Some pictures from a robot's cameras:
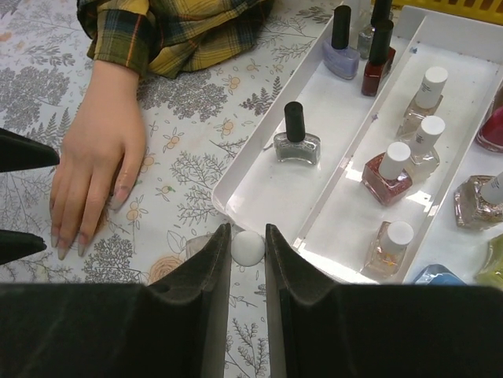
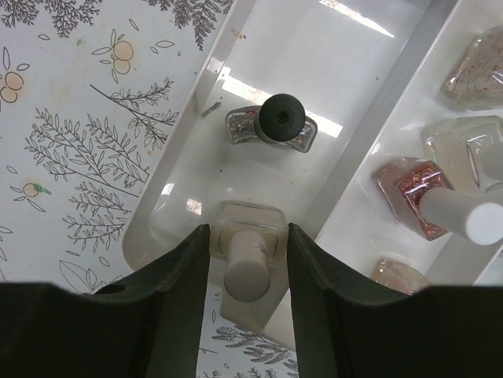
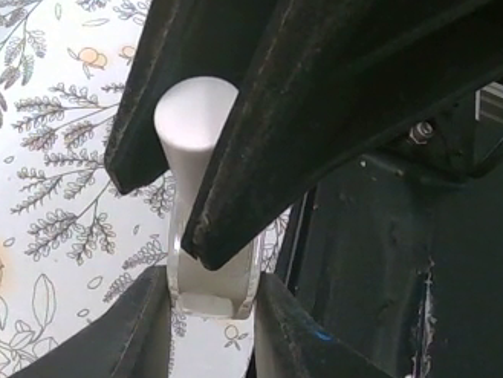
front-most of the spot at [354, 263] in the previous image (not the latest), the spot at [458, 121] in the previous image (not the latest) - the spot at [458, 121] in the previous image (not the latest)
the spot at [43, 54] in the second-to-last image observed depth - 158 mm
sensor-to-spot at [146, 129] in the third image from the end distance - 351 mm
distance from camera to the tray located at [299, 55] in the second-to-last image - 156 mm
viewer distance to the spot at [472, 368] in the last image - 268 mm
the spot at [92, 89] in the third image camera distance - 274 mm
